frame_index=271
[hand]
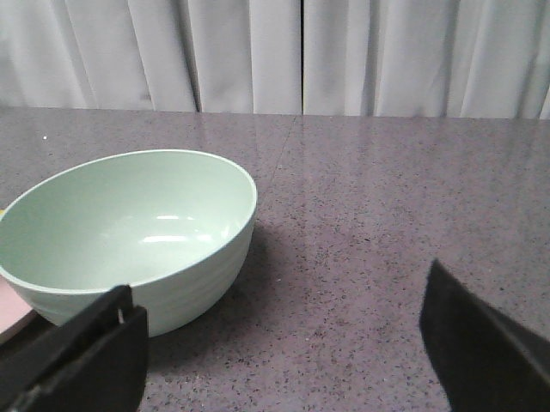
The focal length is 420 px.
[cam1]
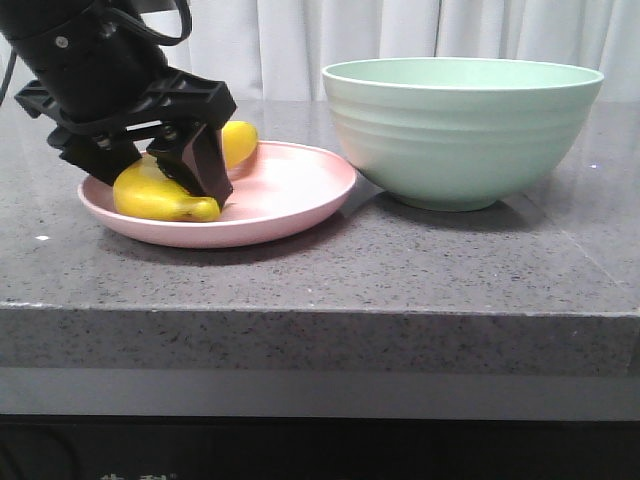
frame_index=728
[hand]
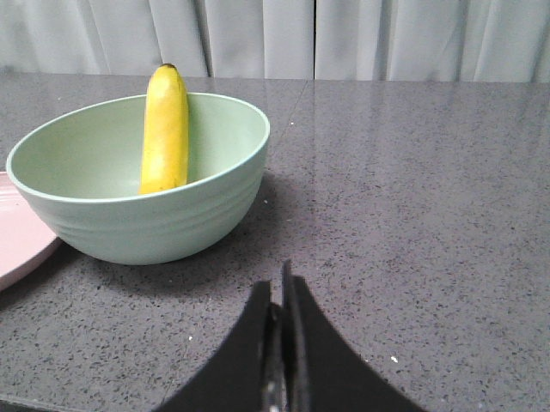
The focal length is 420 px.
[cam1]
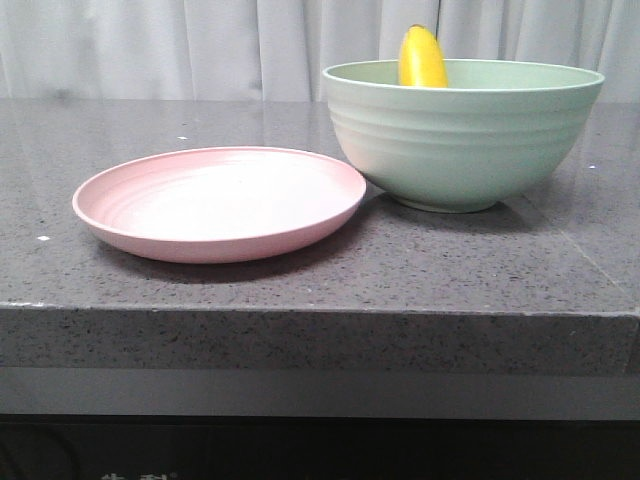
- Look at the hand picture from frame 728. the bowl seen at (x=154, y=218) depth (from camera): 26.8 cm
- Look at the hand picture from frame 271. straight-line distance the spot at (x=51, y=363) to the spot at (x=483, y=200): 50.3 cm
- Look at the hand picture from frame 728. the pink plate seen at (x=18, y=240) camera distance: 37.8 cm
